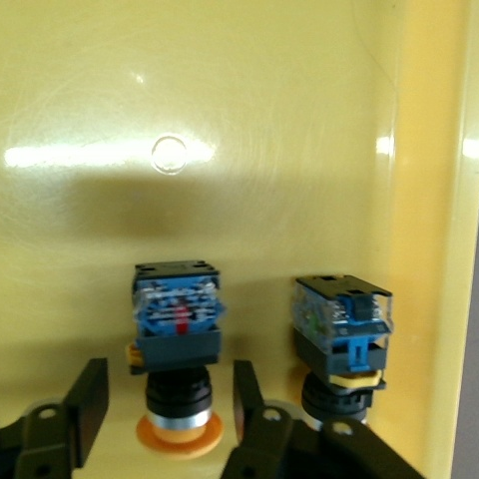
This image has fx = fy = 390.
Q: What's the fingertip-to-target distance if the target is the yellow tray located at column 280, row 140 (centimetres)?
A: 11.8 cm
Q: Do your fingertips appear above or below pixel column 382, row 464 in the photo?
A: above
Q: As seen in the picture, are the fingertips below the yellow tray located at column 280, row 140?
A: yes
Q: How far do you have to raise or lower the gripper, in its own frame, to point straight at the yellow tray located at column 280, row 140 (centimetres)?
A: 10.4 cm up
